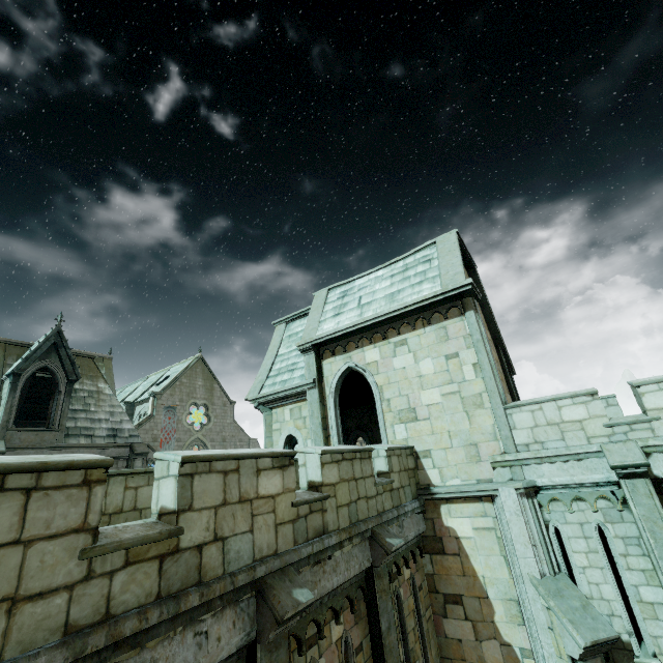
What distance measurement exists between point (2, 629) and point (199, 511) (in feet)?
6.02

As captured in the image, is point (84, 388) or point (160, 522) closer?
point (160, 522)

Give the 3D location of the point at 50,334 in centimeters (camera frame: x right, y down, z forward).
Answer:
(-1542, 14, 1817)

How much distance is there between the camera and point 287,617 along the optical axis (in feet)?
13.8

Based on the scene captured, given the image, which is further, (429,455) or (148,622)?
(429,455)

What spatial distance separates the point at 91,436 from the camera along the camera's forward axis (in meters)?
18.8

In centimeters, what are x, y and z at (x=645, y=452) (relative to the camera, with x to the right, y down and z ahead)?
(702, 269, 740)

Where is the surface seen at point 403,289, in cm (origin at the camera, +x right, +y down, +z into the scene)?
(257, -150, 1183)

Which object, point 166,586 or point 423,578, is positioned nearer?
point 166,586

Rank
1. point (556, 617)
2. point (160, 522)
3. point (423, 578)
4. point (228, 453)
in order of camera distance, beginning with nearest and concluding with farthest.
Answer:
point (160, 522) < point (228, 453) < point (556, 617) < point (423, 578)

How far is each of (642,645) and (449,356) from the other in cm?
745

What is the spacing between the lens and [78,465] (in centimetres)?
328

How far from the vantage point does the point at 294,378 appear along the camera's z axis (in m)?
13.7

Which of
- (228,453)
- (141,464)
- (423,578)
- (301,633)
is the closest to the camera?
(228,453)

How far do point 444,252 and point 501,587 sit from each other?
32.4 feet

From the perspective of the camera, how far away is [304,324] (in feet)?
54.1

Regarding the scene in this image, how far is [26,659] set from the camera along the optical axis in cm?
258

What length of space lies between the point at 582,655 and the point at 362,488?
17.6ft

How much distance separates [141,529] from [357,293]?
10.9 metres

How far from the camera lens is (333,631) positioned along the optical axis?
5750 mm

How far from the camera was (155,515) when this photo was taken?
4188mm

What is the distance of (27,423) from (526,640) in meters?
32.0

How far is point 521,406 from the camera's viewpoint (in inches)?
356
